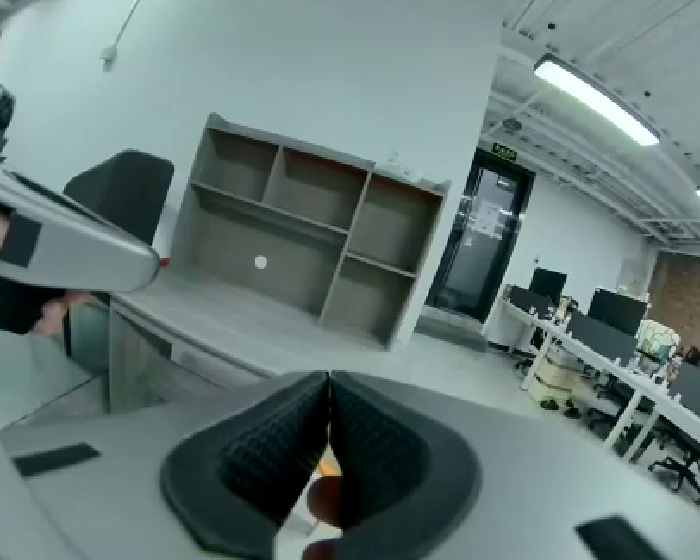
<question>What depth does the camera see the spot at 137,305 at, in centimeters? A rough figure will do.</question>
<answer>Estimated at 57 cm.</answer>
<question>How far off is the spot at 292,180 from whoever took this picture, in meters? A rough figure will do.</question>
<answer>About 0.90 m from the camera.</answer>
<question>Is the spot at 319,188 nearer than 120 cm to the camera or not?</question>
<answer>Yes</answer>
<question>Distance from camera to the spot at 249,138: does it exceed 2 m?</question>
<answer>No</answer>
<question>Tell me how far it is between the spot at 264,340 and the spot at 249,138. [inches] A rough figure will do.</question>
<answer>Somewhere around 27 in.</answer>
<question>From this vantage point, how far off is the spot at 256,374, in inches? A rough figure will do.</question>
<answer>24 in or so.</answer>
